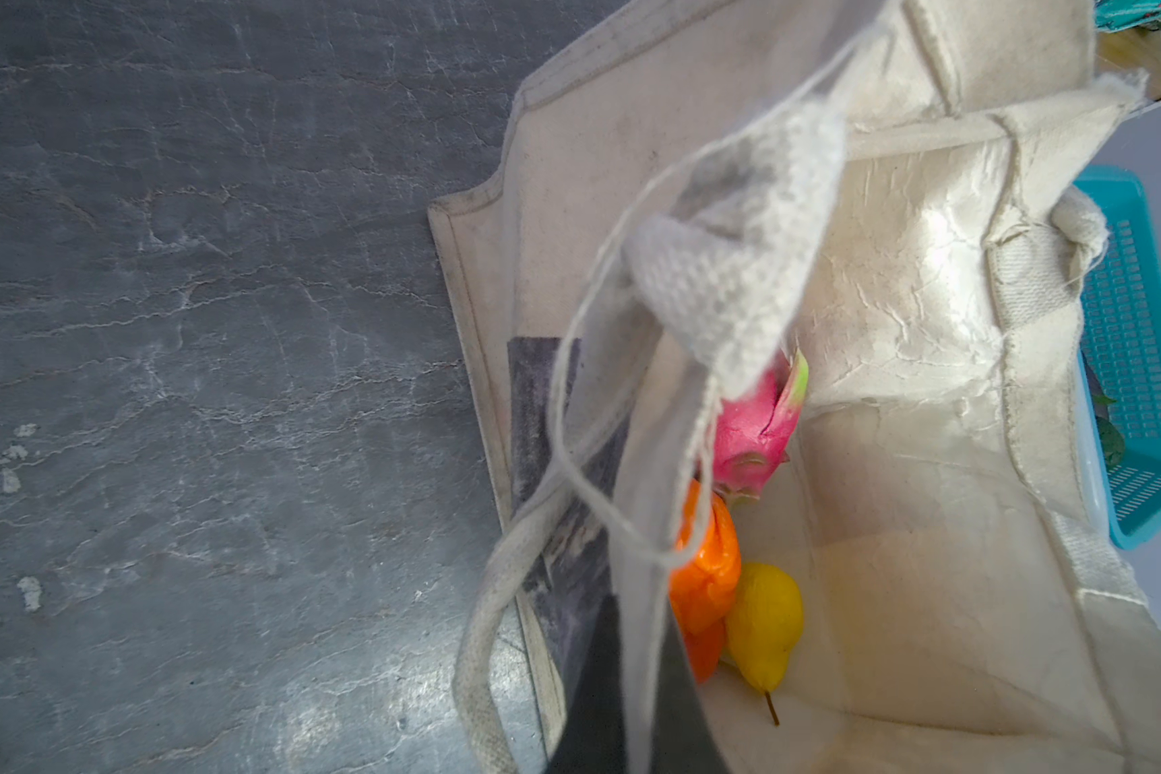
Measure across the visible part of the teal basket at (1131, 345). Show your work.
Real size ≈ 36.8 cm
Edges: (1105, 167), (1160, 527)
Size in the image = sqrt((1160 - 1105)^2 + (527 - 167)^2) = 364 px
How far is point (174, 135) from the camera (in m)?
0.243
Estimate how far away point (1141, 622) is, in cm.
20.6
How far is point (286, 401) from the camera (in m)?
0.251
